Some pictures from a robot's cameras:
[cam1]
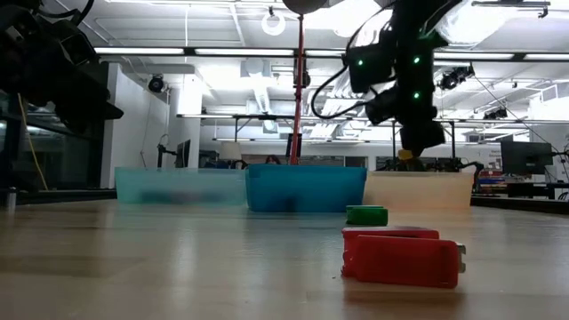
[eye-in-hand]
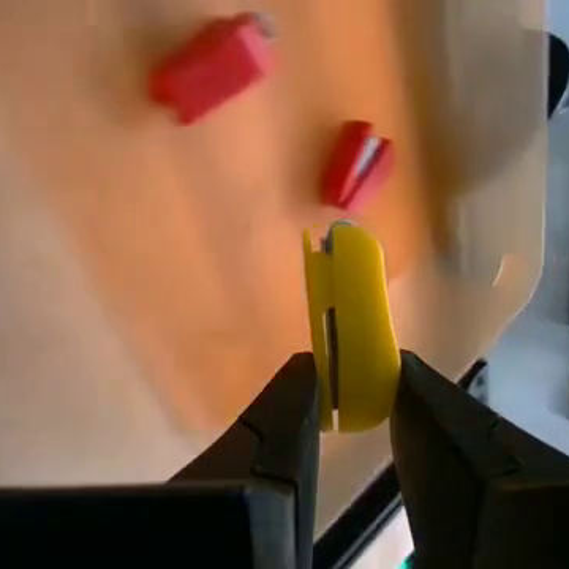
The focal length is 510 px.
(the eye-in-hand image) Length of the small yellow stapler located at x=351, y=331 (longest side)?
Looks like 0.040 m.
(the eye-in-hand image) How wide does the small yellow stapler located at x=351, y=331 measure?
I'd say 0.015 m.
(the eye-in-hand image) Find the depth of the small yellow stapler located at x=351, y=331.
0.094 m, roughly.
